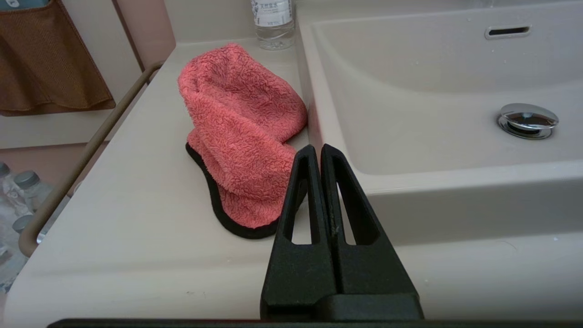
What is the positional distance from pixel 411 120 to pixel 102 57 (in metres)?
0.558

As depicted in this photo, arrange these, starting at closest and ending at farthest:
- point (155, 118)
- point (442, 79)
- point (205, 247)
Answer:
point (205, 247)
point (155, 118)
point (442, 79)

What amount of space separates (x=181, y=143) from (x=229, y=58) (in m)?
0.117

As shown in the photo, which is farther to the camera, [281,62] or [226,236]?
[281,62]

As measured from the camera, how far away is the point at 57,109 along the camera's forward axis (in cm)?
61.4

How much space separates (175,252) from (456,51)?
1.524 feet

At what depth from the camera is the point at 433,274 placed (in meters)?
0.183

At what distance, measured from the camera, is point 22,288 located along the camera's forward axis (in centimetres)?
20.0

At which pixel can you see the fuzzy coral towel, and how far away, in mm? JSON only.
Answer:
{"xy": [241, 132], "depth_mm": 195}

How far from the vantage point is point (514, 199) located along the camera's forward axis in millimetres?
174

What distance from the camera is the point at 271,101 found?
264 millimetres

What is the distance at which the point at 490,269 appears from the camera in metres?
0.183

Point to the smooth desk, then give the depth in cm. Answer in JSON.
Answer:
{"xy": [128, 205], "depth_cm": 25.0}

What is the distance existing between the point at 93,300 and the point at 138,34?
1.686 feet

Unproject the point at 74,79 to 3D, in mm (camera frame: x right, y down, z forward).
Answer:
(-399, -162, 541)

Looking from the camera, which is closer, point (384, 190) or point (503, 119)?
point (384, 190)

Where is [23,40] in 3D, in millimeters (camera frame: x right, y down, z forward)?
(-440, -208, 486)

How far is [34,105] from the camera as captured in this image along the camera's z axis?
23.18 inches

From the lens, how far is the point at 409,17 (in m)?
0.429
